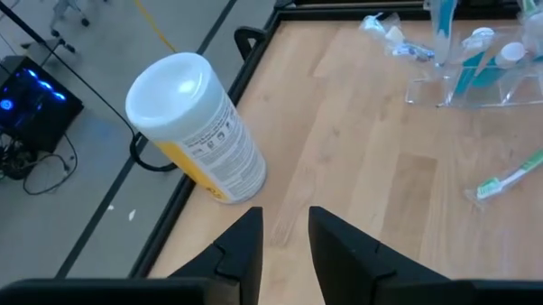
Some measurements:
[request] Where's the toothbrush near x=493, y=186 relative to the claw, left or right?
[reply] right
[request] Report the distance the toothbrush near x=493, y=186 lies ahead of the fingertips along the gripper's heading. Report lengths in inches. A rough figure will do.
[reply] around 9 inches
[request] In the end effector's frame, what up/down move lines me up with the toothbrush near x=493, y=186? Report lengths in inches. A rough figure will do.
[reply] down by 4 inches
